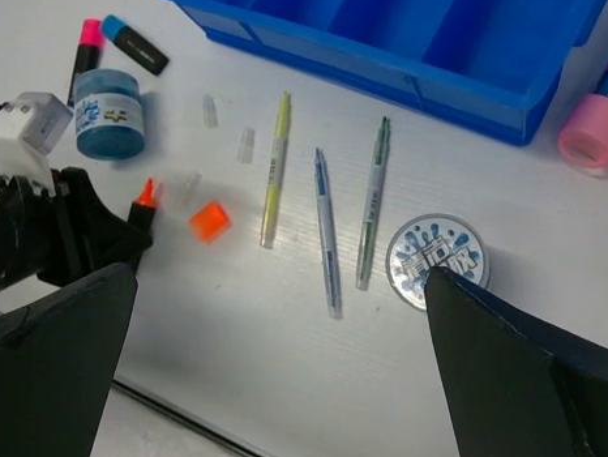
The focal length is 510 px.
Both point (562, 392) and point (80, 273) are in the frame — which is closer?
point (562, 392)

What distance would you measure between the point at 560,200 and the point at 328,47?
0.201 m

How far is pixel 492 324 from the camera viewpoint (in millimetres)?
100

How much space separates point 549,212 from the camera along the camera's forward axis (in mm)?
369

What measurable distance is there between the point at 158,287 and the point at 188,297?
0.035 m

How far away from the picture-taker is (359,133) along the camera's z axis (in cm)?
43.7

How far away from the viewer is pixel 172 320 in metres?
0.470

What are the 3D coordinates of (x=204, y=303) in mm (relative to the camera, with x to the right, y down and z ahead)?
(-90, 67, 460)

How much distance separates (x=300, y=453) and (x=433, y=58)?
318 mm

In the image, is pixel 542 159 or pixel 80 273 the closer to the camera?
pixel 542 159

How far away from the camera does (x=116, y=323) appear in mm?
138

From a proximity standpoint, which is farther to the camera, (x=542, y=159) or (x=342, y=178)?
(x=342, y=178)

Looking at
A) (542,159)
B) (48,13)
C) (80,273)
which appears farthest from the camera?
(48,13)

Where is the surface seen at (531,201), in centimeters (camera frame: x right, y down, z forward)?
(16.6, -2.0, 37.5)

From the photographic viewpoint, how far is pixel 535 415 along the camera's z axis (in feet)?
0.270

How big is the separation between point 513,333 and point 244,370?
0.365m

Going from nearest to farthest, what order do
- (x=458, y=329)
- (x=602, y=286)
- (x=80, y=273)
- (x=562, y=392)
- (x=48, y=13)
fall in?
(x=562, y=392)
(x=458, y=329)
(x=602, y=286)
(x=80, y=273)
(x=48, y=13)

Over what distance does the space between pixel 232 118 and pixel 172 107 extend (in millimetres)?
76

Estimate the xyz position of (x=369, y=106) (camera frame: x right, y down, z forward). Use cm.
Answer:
(5.7, -10.5, 43.9)

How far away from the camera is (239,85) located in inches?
19.47

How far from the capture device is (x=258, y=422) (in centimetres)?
41.9

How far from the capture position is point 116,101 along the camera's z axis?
483 millimetres

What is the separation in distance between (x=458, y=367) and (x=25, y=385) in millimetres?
91
